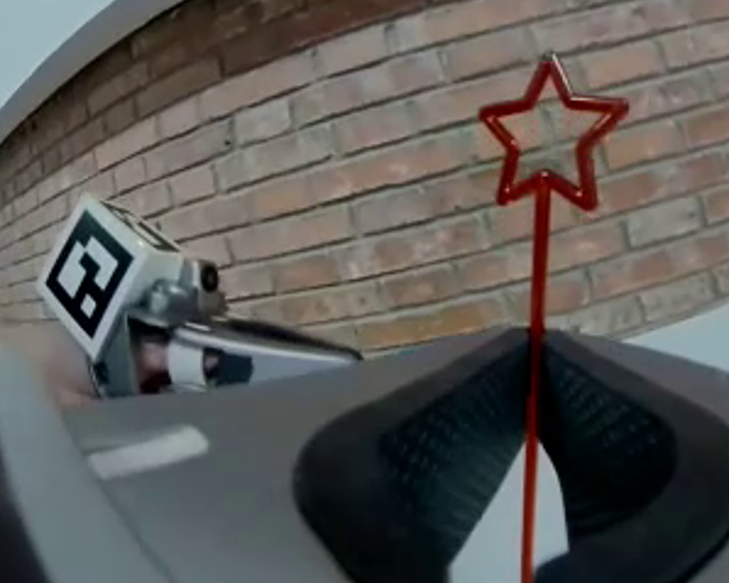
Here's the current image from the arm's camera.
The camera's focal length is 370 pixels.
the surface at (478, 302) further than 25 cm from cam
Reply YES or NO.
YES
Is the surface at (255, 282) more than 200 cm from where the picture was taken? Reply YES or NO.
NO
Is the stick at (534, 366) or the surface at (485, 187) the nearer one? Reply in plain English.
The stick at (534, 366) is the nearer one.
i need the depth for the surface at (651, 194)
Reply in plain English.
37.6 cm, roughly.
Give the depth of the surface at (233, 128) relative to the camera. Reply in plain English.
The camera is 59.5 cm from the surface at (233, 128).
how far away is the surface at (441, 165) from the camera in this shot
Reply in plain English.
Depth: 47.7 cm.
